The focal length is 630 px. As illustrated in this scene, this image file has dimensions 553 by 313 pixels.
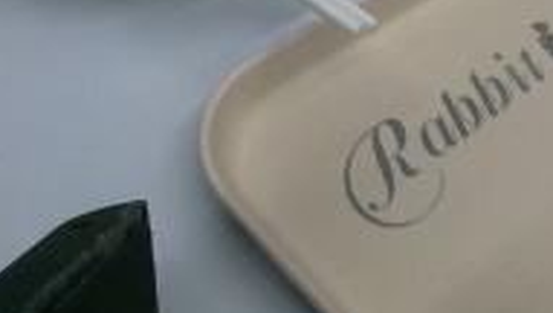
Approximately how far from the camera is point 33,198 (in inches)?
7.38

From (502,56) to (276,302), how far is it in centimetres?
11.5

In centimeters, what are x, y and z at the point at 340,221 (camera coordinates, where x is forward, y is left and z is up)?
(17.7, -1.8, -1.8)

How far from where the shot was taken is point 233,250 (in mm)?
175

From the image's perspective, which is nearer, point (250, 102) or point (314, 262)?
point (314, 262)

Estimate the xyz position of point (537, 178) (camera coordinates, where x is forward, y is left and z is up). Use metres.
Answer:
(0.182, -0.079, -0.006)

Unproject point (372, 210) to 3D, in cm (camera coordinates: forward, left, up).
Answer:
(17.8, -2.8, -1.5)

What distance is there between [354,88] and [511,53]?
0.188ft

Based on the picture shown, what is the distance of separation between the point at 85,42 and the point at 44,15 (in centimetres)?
1.9

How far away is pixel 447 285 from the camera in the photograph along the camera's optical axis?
0.538 ft

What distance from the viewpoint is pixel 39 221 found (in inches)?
7.23

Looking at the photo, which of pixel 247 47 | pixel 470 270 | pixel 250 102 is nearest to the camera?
pixel 470 270

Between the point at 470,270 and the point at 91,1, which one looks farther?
the point at 91,1

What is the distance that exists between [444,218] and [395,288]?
0.086 ft

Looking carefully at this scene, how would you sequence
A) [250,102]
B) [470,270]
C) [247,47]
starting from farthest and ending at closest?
[247,47] > [250,102] > [470,270]

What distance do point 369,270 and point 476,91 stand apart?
74 mm

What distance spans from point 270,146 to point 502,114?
75mm

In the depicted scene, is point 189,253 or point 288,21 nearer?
point 189,253

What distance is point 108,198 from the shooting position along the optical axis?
18.6 cm

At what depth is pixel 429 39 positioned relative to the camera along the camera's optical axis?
0.215 m

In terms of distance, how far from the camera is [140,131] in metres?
0.199

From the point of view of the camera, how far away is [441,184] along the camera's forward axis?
0.597 feet

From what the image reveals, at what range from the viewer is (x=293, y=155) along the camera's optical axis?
190 mm
